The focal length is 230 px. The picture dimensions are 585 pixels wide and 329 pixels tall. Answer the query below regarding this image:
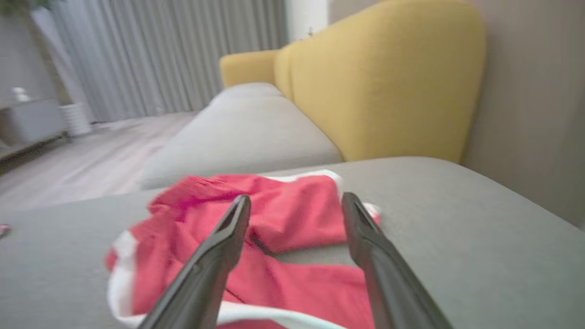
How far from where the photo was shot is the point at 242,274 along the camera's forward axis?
182mm

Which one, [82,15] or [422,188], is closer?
[422,188]

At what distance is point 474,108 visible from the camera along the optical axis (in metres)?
0.573

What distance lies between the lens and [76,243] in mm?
275

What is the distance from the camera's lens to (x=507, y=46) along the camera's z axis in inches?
19.43

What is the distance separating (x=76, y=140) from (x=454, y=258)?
3525 millimetres

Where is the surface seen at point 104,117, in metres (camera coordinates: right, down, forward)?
(-2.821, -0.712, 3.409)

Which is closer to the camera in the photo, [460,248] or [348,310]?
[348,310]

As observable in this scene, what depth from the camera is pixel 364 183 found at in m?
0.359

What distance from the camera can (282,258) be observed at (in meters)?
0.225

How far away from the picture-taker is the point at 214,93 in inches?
139.88

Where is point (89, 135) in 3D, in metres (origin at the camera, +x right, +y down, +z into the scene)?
(-2.442, -0.346, 2.708)

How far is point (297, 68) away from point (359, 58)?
0.859 metres

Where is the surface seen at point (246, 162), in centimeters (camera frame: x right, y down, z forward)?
(-12.1, -0.4, 59.6)

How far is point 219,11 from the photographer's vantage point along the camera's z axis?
10.435ft

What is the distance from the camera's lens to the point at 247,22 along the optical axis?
3286mm

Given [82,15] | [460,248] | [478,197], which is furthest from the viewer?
[82,15]

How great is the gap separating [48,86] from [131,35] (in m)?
1.188

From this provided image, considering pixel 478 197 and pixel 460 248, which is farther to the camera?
pixel 478 197

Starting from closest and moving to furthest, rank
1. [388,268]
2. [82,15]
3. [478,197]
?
1. [388,268]
2. [478,197]
3. [82,15]

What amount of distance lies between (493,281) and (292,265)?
0.181 metres

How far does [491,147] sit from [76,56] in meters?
4.481

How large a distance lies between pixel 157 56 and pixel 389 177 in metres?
3.841
